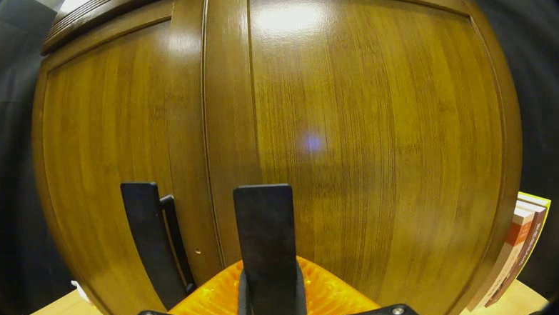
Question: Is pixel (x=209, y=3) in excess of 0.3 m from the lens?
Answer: no

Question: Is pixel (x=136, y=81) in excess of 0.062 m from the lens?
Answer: yes

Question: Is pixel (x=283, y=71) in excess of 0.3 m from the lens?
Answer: no

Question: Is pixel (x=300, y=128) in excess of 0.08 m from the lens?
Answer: yes

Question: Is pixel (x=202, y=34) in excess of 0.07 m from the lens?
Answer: yes

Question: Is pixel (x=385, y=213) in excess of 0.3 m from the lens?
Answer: no

